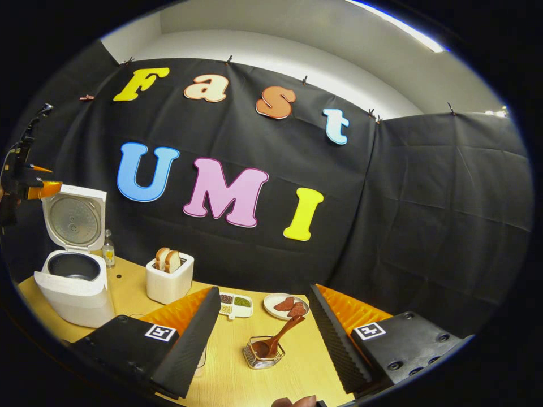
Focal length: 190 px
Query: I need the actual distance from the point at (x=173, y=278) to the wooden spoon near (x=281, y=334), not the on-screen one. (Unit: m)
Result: 0.368 m
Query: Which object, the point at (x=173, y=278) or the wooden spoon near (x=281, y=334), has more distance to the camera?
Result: the point at (x=173, y=278)
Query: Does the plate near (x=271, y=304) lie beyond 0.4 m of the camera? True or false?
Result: true
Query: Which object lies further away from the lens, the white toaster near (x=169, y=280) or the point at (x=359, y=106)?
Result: the point at (x=359, y=106)
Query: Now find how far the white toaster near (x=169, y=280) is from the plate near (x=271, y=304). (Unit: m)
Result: 0.413 m
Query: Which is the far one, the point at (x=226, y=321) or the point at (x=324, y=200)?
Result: the point at (x=324, y=200)
